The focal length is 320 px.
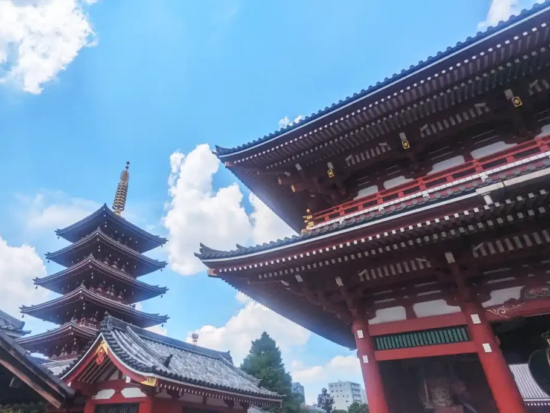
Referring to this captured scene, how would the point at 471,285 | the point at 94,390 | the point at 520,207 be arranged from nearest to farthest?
1. the point at 520,207
2. the point at 471,285
3. the point at 94,390

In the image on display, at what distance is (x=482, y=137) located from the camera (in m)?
8.81

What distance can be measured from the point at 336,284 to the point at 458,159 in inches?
190

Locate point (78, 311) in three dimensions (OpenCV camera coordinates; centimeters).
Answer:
(-1384, 740, 2256)

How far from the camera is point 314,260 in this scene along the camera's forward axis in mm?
7692

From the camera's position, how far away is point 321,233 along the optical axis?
7351 millimetres

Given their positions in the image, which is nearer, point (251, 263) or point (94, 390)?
point (251, 263)

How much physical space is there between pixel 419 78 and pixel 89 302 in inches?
927

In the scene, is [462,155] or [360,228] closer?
[360,228]

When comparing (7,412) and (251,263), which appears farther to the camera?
(7,412)

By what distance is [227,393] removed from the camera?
39.1 feet

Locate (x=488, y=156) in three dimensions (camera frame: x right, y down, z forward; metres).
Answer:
(5.37, -1.25, 8.24)

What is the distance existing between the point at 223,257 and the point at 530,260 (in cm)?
698

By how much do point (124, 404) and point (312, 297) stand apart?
7.37 m

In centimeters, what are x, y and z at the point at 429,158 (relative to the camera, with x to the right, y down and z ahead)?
(442, -137, 936)

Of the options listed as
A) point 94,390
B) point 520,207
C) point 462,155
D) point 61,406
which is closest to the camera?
point 61,406

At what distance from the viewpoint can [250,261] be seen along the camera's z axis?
8.15m

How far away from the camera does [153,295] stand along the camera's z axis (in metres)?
27.9

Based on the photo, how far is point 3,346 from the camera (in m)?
3.75

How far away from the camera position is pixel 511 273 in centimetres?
721

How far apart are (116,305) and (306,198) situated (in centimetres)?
1892

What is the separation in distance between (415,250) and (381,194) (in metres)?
2.18

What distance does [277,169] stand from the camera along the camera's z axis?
34.8 ft
